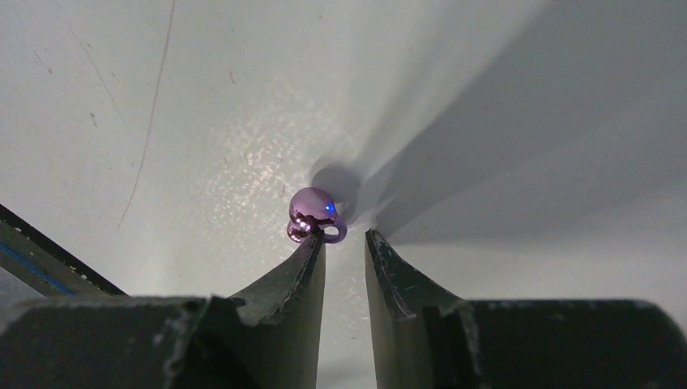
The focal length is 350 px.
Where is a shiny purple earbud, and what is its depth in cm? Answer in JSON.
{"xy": [313, 215], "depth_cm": 13.9}
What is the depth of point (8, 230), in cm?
30.5
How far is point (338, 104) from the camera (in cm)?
11.8
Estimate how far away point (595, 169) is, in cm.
10.0
